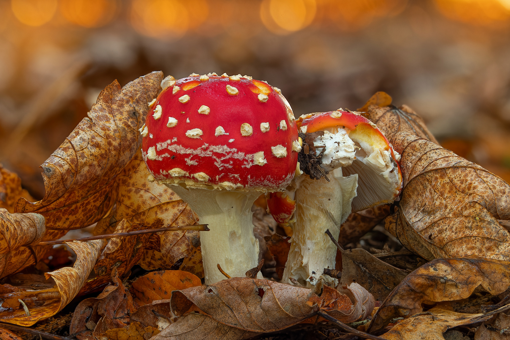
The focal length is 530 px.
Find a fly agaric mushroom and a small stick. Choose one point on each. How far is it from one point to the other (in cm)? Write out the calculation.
Fly agaric mushroom: at (223, 157), depth ≈ 22.0 cm
Small stick: at (130, 233), depth ≈ 24.2 cm
Difference across the image ≈ 5.5 cm
Depth difference = 24.2 − 22.0 = 2.2 cm
Straight-line distance = √(difference across the image² + depth difference²) = √(5.5² + 2.2²) = 5.9 cm
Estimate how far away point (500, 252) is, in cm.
23.7
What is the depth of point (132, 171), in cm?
30.0
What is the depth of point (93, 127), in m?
0.281
